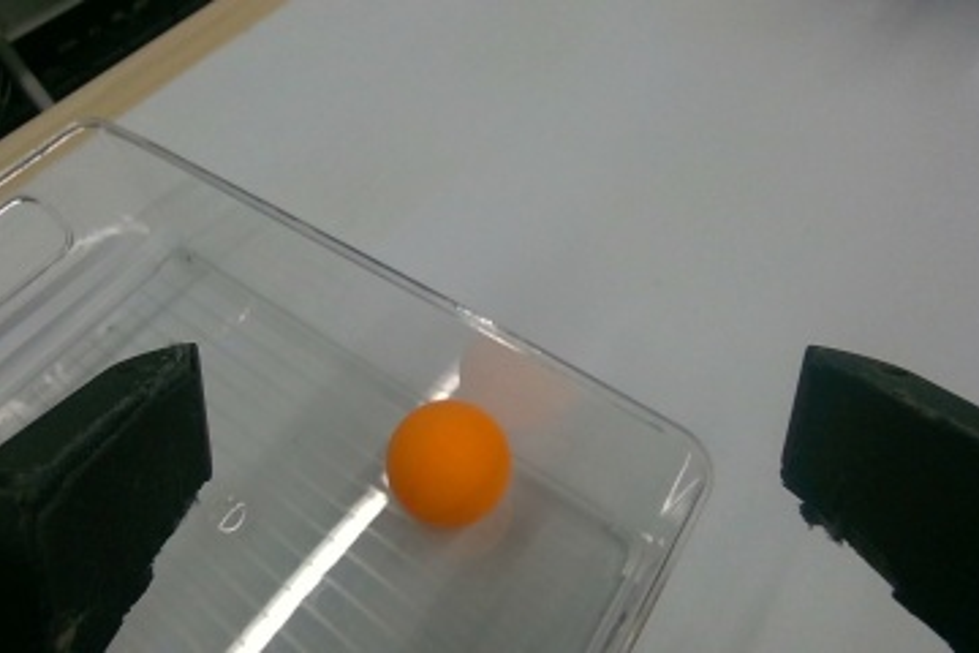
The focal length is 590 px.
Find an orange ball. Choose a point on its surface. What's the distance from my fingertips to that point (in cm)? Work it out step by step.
Where the fingertips would meet: at (493, 366), depth ≈ 11.4 cm
Orange ball: at (450, 455), depth ≈ 18.1 cm
Forward = object depth - fingertip depth = 18.1 - 11.4 = 6.7 cm
Right of the fingertips ≈ -0.8 cm
Down from the fingertips ≈ 3.2 cm
Straight-line distance = √(forward² + right² + down²) = √(6.7² + (-0.8)² + 3.2²) = 7.5 cm
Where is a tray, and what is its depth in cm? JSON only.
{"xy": [110, 257], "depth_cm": 30.3}
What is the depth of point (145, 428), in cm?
7.1
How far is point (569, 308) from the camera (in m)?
0.25
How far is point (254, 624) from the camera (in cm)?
19.8
